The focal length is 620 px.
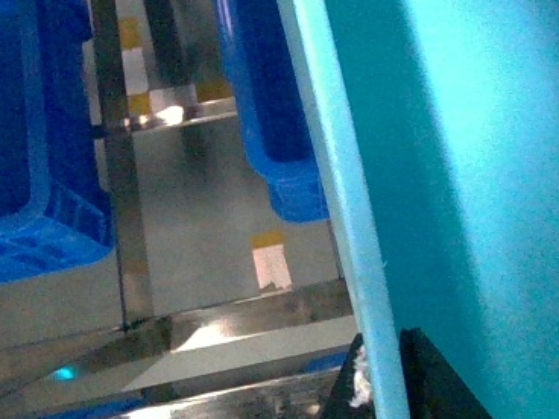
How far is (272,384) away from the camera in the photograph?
198 millimetres

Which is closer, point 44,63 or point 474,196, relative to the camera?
point 474,196

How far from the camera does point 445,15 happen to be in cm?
17.2

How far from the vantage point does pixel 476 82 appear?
172mm

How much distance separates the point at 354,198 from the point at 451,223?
0.098 metres

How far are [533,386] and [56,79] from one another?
50.2 centimetres

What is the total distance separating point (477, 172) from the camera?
170mm

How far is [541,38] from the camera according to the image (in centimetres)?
17.4

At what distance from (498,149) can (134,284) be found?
0.510 m

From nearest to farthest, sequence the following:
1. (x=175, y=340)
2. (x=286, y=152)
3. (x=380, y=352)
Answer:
(x=380, y=352) → (x=286, y=152) → (x=175, y=340)

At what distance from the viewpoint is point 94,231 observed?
0.577 meters

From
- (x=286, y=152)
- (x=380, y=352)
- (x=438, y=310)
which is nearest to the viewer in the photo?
(x=380, y=352)

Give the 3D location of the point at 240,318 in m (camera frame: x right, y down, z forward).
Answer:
(-0.038, 0.109, 0.621)

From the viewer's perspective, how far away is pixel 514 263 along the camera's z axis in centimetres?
17.0

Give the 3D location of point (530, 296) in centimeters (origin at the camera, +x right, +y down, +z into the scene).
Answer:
(7.2, 2.5, 16.9)

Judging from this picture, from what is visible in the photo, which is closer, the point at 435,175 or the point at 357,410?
the point at 357,410

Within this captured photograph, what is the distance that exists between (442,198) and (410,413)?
0.309 ft

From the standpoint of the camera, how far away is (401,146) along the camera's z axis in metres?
0.169

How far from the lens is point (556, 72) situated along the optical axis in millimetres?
173

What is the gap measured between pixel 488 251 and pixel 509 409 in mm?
45

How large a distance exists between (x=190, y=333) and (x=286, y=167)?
0.255m

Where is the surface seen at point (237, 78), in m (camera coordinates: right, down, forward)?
(-0.033, -0.105, 0.493)
